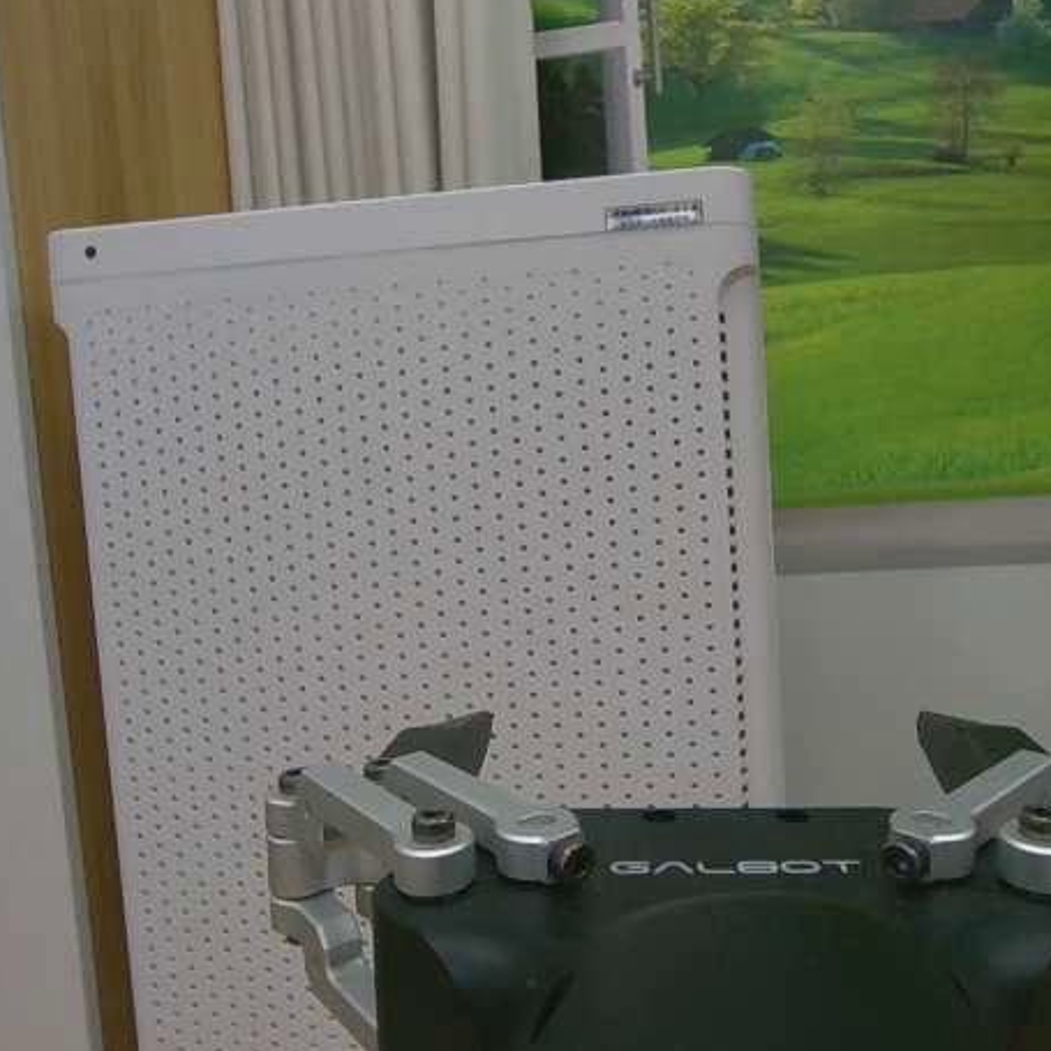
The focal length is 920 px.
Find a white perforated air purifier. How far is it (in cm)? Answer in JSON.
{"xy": [428, 456], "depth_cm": 68.5}
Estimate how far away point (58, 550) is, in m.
0.783
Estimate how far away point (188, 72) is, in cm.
100.3
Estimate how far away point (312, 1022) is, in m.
0.735
